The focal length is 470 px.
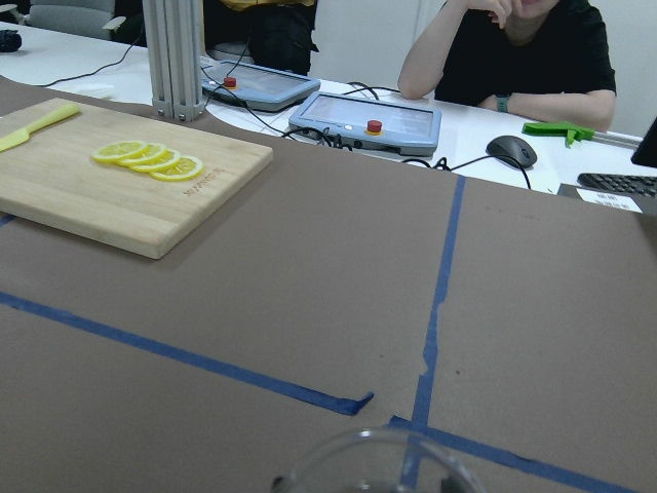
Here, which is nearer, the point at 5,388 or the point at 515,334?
the point at 5,388

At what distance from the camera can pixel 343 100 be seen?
3.503ft

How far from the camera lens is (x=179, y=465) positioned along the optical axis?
26.1 cm

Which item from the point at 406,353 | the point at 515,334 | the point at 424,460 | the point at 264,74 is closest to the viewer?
the point at 424,460

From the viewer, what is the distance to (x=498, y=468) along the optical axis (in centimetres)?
27.9

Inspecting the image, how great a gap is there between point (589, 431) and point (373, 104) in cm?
87.9

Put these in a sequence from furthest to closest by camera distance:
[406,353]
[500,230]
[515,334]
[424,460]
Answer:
[500,230]
[515,334]
[406,353]
[424,460]

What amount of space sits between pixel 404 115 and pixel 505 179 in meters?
0.270

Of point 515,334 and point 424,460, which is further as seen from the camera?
point 515,334

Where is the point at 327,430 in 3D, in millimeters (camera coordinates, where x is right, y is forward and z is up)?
(-1, 289, -113)

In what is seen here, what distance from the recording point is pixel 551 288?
43.5 cm

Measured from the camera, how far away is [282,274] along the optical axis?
0.411m

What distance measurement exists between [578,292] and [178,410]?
1.163 ft

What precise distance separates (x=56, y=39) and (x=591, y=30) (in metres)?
1.457

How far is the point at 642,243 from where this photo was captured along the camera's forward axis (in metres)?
0.517

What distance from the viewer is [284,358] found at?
333mm

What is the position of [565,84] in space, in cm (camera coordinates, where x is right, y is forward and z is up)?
(59.1, 119.0, 40.2)

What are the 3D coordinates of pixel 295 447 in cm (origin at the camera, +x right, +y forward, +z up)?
(-2.0, 27.8, -11.8)

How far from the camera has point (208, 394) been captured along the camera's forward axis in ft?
0.989

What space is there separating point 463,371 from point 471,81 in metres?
1.083

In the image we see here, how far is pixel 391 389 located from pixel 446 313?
0.319ft

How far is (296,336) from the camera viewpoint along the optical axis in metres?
0.352

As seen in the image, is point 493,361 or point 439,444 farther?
point 493,361
